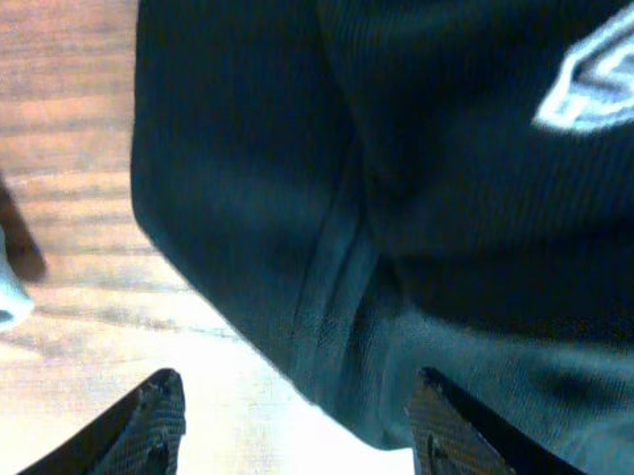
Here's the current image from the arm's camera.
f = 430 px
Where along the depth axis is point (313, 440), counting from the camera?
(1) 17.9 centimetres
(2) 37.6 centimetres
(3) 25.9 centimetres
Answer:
1
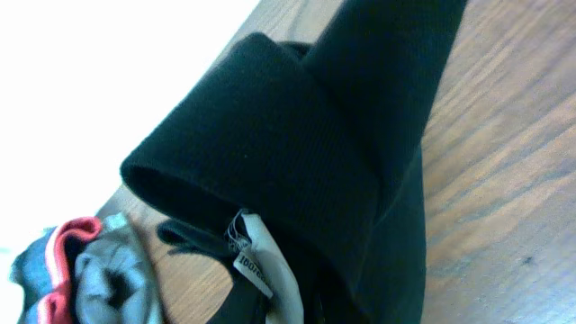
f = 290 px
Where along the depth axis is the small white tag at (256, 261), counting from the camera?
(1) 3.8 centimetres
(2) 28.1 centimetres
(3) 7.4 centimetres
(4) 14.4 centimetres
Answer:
3
